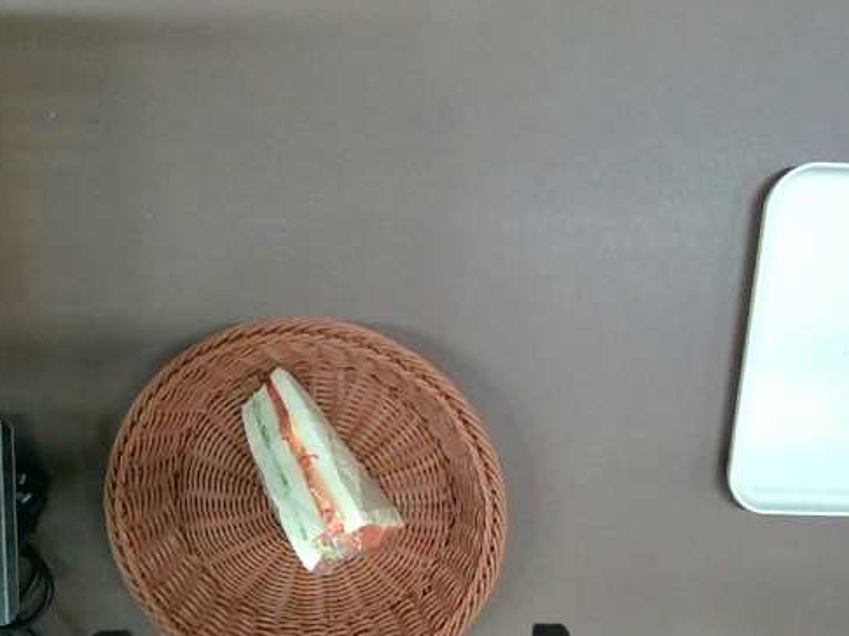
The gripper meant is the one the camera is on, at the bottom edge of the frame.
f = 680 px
Q1. how far in front of the tool tip is the round reddish-brown basket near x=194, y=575, along the approach
A1. 14.3 inches.

Q2. left or right of the gripper, the sandwich?
A2. Left.

Q3. In this picture, the round reddish-brown basket is left of the gripper or right?
A3. Left.

